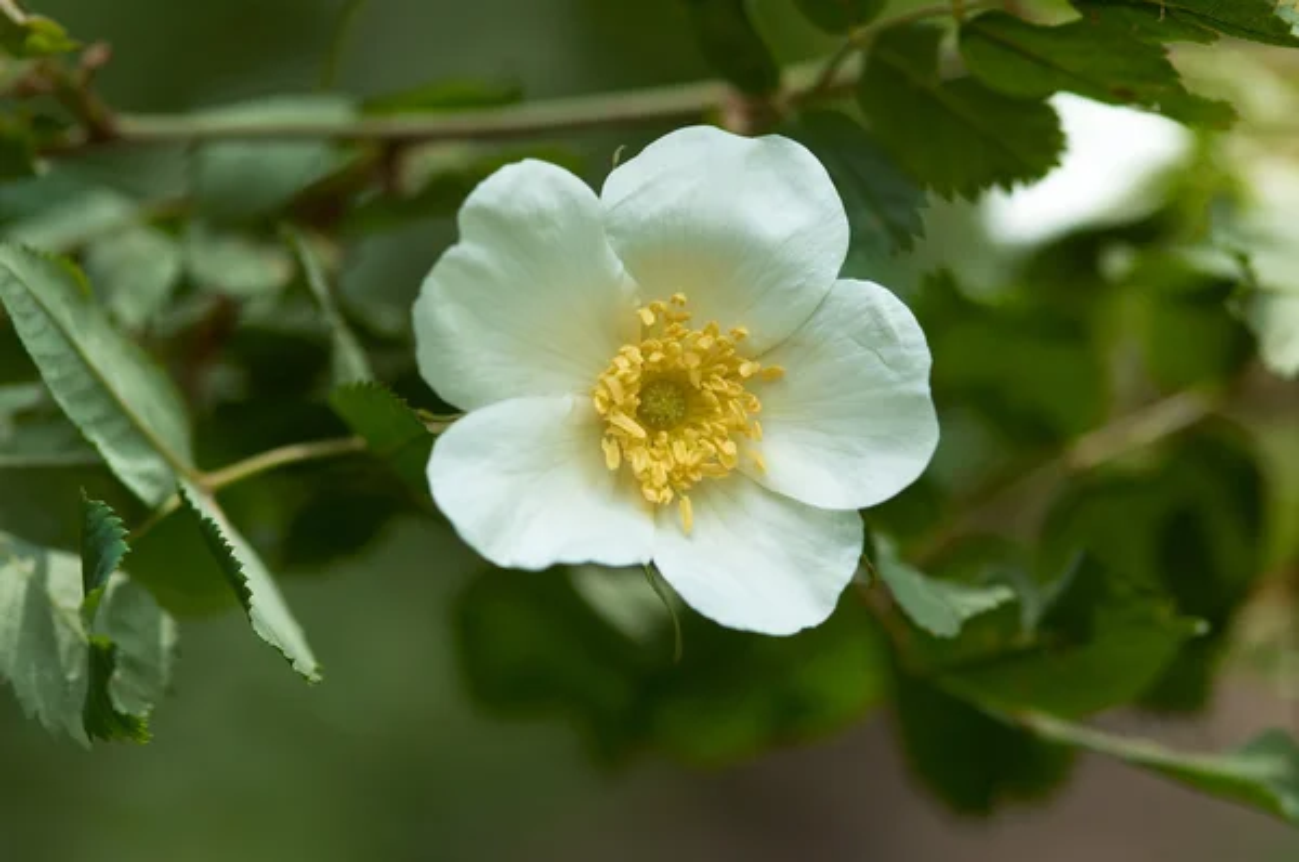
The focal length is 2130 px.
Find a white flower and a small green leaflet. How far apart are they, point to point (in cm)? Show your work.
White flower: pixel (672, 375), depth ≈ 20.3 cm
Small green leaflet: pixel (1081, 66), depth ≈ 20.4 cm
Gap in the image plane ≈ 4.9 cm
Depth gap = 20.4 - 20.3 = 0.1 cm
Straight-line distance = √(gap in the image plane² + depth gap²) = √(4.9² + 0.1²) = 4.9 cm
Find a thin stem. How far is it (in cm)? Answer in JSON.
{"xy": [282, 460], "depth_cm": 21.7}
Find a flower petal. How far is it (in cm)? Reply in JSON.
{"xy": [522, 293], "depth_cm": 19.2}
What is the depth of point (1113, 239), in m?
0.283
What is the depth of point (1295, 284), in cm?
23.8
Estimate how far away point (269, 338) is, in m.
0.250
